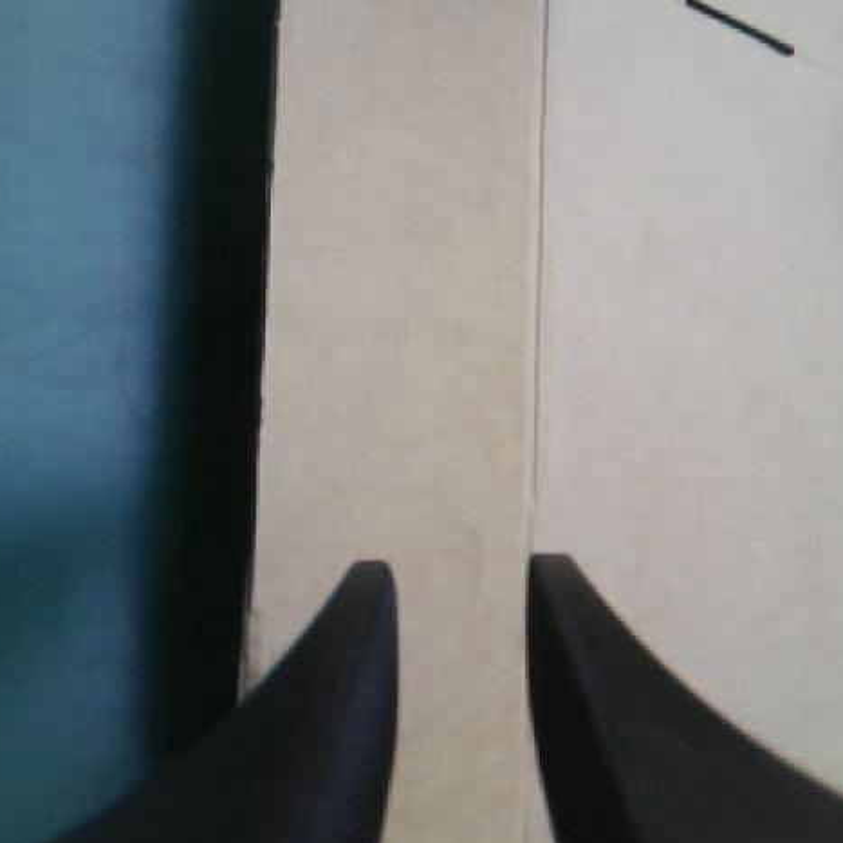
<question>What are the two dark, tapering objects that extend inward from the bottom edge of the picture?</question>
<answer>The gripper's fingers</answer>
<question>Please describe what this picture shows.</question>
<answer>Two dark gripper fingers extend over a pale beige surface divided by a lengthwise seam, with a short black line at the upper right and a blue-teal area in dark shadow along the left.</answer>
<question>How far sideways must you move the gripper to be aligned with the spot at (47,361)?</question>
<answer>Roughly 0.084 m to the left for the spot at (47,361).</answer>
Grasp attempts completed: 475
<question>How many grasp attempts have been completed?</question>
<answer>475 grasp attempts</answer>
<question>Teleop check: in the wrist view, should I jog up or down to line up with the spot at (47,361), and how far?</question>
<answer>I'd say 0.012 m up.</answer>
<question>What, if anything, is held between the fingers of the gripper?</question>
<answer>Nothing visible</answer>
